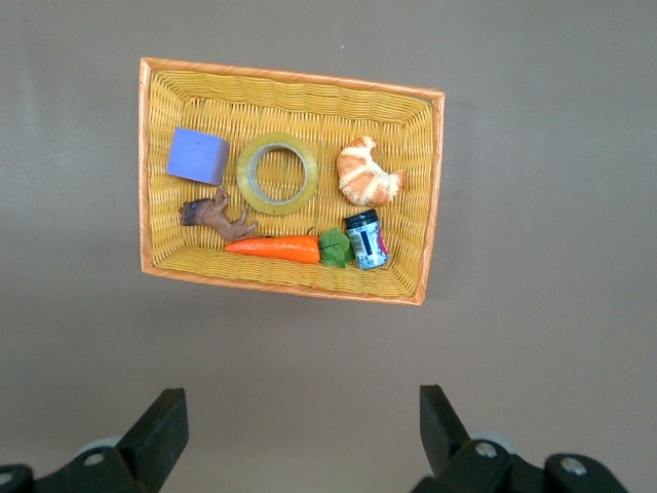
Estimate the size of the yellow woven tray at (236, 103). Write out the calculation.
True size ≈ 39.4 cm
Opposite edges: (139, 167), (437, 198)
Size in the image = √((437 - 139)² + (198 - 167)²) = 300 px
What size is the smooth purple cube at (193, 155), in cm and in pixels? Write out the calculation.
True size ≈ 7.1 cm
Opposite edges: (170, 149), (225, 163)
Size in the image = √((225 - 170)² + (163 - 149)²) = 57 px
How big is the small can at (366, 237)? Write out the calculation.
True size ≈ 7.6 cm
Opposite edges: (359, 214), (375, 266)
Size in the image = √((375 - 359)² + (266 - 214)²) = 54 px
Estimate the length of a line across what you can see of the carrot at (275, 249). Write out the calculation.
True size ≈ 13.9 cm
Opposite edges: (225, 249), (318, 249)
Size in the image = 318 - 225 = 93 px
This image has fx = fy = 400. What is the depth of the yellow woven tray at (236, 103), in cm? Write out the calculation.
Depth = focal length · true size / size in the image = 400 · 39.4 / 300 = 52.5 cm
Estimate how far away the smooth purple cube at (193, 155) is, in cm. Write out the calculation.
Depth = focal length · true size / size in the image = 400 · 7.1 / 57 = 49.8 cm
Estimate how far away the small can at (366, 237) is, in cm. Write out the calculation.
Depth = focal length · true size / size in the image = 400 · 7.6 / 54 = 56.3 cm
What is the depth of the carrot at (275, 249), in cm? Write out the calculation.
Depth = focal length · true size / size in the image = 400 · 13.9 / 93 = 59.8 cm
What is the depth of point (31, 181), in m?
0.590
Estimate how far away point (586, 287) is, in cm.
60.2
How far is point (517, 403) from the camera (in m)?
0.631
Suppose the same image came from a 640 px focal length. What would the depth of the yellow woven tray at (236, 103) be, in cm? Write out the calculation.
Depth = focal length · true size / size in the image = 640 · 39.4 / 300 = 84.1 cm
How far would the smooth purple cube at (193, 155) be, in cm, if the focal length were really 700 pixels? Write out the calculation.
Depth = focal length · true size / size in the image = 700 · 7.1 / 57 = 87.2 cm
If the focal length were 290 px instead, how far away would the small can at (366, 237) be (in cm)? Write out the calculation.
Depth = focal length · true size / size in the image = 290 · 7.6 / 54 = 40.8 cm
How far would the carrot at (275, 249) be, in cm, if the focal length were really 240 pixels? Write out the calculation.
Depth = focal length · true size / size in the image = 240 · 13.9 / 93 = 35.9 cm
